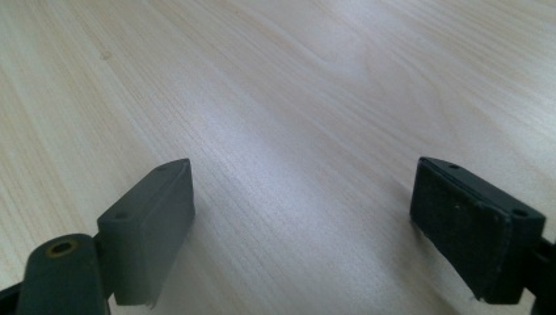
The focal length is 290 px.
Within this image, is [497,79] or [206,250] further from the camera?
[497,79]

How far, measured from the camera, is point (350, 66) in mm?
138

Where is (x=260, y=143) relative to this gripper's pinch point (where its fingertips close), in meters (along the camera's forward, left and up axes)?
(0.004, 0.016, 0.012)

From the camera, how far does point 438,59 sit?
0.140m

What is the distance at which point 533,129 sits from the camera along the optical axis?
0.119 metres

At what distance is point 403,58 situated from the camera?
0.140 meters

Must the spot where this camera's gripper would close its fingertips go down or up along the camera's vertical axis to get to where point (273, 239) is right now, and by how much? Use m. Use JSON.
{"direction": "down", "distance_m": 0.022}

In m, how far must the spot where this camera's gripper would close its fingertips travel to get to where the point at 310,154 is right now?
0.009

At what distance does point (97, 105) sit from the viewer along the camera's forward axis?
0.128 meters

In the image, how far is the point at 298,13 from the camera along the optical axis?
158 millimetres

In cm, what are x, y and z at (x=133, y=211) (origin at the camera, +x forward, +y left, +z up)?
(6.2, 3.1, -1.2)

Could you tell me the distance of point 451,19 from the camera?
155 millimetres

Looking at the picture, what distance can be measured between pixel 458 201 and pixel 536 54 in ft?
0.416

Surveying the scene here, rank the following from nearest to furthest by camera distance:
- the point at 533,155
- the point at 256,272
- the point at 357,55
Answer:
the point at 256,272, the point at 533,155, the point at 357,55

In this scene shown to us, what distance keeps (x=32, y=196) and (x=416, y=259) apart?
0.460 ft

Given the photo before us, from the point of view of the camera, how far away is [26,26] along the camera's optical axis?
0.156 m

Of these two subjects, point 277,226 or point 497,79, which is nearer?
point 277,226

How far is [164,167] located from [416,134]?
0.098m

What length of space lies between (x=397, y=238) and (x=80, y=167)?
4.83 inches

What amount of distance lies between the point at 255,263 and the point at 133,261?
42 millimetres

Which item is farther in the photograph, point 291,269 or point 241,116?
point 241,116

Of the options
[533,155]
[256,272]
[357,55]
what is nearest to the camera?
[256,272]

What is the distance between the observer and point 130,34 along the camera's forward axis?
0.151m

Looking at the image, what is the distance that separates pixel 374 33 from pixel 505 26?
0.071 m

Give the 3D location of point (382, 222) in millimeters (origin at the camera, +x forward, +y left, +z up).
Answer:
(100, -37, -23)

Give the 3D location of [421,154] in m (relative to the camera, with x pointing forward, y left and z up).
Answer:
(0.114, -0.058, 0.001)

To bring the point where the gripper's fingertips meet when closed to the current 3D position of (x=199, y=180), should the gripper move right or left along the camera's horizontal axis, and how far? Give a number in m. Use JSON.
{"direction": "left", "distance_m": 0.038}
